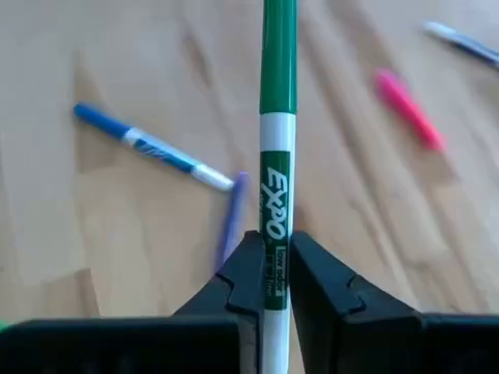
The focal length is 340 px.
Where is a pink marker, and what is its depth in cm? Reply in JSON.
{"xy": [396, 95], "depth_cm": 30.4}
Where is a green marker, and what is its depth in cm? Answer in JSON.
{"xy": [283, 177], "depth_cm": 9.5}
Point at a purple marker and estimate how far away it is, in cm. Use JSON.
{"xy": [238, 190], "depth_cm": 26.5}
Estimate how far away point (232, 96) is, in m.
0.293
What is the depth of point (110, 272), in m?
0.236
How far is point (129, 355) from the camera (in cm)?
3.6
